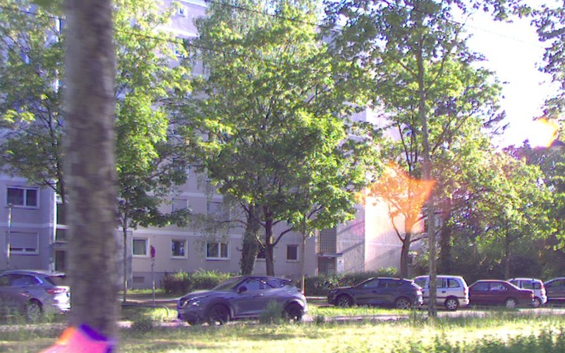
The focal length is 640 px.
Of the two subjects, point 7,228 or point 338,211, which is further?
point 7,228

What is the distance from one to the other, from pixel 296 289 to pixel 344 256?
31.4m

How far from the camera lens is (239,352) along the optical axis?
977cm

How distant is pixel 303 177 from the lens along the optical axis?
2736cm

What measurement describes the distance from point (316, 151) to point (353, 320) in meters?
12.1

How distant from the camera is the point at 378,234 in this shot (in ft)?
183

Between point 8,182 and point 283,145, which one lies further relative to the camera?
point 8,182

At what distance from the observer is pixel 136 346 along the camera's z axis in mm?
10472

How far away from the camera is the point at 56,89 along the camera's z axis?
9.52 feet

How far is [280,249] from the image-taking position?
4984 cm

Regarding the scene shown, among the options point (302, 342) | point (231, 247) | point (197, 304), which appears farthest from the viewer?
point (231, 247)

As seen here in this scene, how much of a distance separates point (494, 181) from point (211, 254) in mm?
20232

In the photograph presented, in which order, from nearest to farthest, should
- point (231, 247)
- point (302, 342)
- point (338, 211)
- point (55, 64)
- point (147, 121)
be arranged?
1. point (55, 64)
2. point (302, 342)
3. point (147, 121)
4. point (338, 211)
5. point (231, 247)

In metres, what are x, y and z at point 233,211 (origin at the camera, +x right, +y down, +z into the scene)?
(-3.65, 2.49, 47.84)

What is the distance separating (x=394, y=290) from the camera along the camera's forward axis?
1147 inches

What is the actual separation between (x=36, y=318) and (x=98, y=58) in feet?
33.2

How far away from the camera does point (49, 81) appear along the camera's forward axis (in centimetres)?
289

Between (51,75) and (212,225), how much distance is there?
125 feet

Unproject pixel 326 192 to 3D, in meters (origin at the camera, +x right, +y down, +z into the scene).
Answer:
(1.86, 0.68, 27.38)

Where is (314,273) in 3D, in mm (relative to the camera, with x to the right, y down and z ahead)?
(2015, 5966, 40911)

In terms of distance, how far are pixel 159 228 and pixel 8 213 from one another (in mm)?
9952

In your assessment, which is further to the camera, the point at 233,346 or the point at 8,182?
the point at 8,182

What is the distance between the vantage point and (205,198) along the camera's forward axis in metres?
42.9
